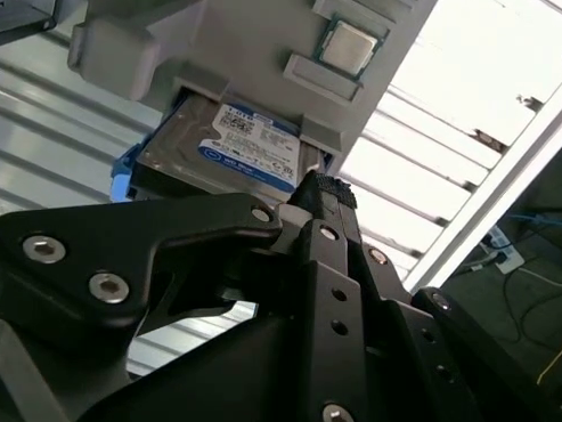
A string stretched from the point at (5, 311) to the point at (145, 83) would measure 16 cm.
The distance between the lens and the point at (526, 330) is 154 cm.
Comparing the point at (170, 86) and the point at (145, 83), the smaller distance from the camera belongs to the point at (145, 83).
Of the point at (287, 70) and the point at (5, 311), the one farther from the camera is the point at (287, 70).
